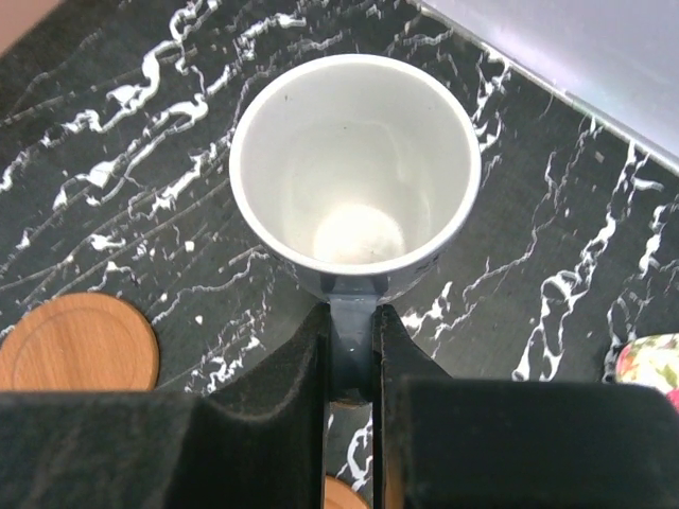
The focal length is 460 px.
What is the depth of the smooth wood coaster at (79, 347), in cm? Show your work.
Physical size ≈ 8.5 cm
Opposite edges: (4, 341), (155, 341)
Size in the image = 155 - 4 = 151 px
Distance = focal length × physical size / size in the image = 460 × 8.5 / 151 = 25.9 cm
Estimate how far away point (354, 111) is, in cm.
14.6
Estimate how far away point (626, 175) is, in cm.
33.6
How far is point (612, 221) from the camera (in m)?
0.33
